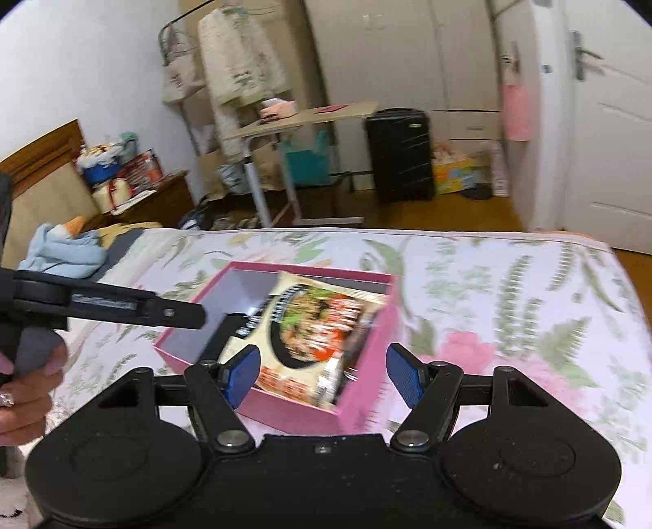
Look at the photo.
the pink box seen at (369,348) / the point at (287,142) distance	173.4 centimetres
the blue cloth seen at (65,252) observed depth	76.4 centimetres
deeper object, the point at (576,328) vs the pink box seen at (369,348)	the point at (576,328)
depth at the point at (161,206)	125.1 centimetres
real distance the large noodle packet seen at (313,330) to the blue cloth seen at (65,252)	98.5 centimetres
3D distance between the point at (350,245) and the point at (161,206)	103.2 centimetres
